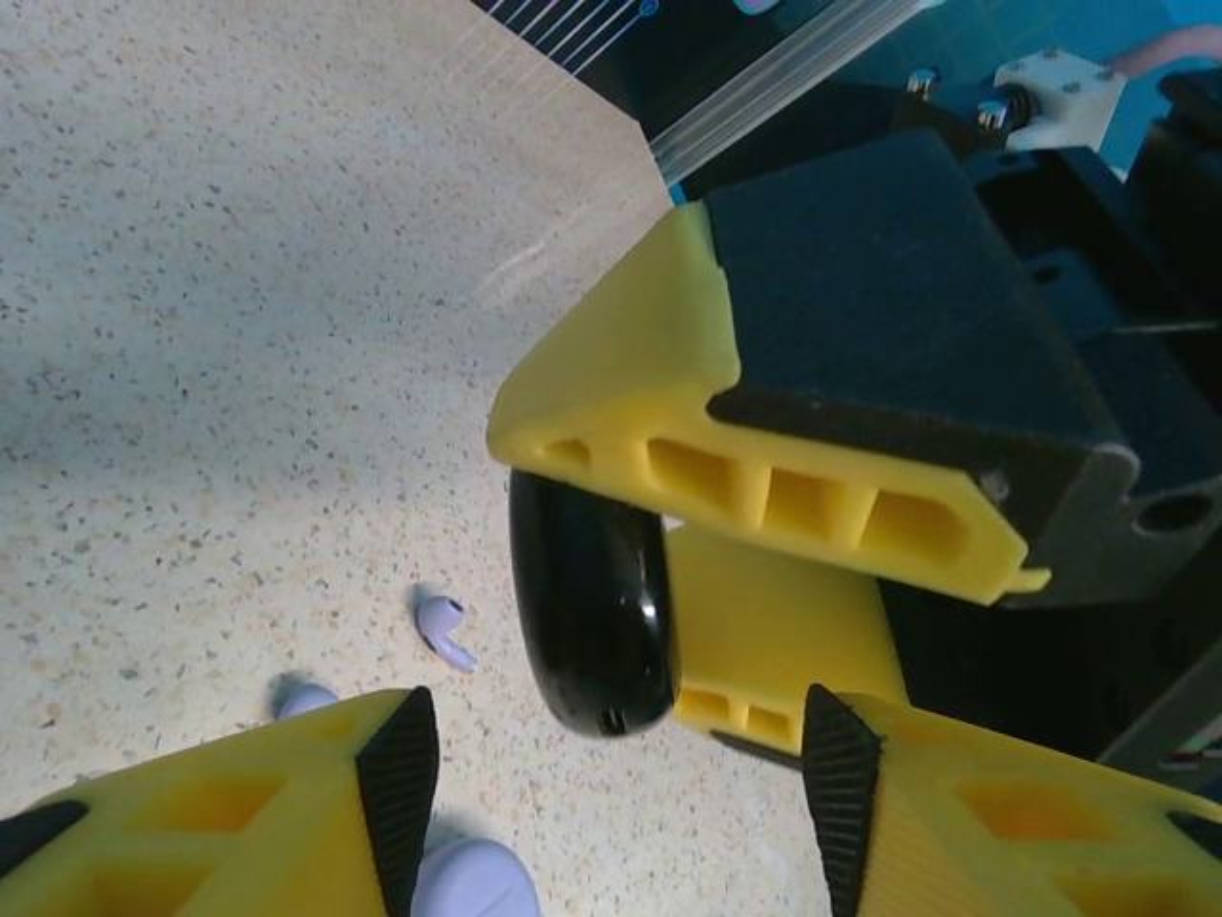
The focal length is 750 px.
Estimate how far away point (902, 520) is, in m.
0.081
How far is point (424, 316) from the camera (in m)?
0.347
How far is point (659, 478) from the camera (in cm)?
8.8
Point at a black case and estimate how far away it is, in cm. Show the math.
Pixel: (592, 608)
Opposite edges: (521, 609), (670, 592)
Size in pixels = sqrt((670 - 521)**2 + (609 - 592)**2) = 150 px
True size ~ 2.0 cm
Distance = focal length * true size / size in pixels = 750 * 2.0 / 150 = 10.0 cm
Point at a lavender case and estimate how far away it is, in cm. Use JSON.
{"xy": [478, 883], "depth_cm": 22.1}
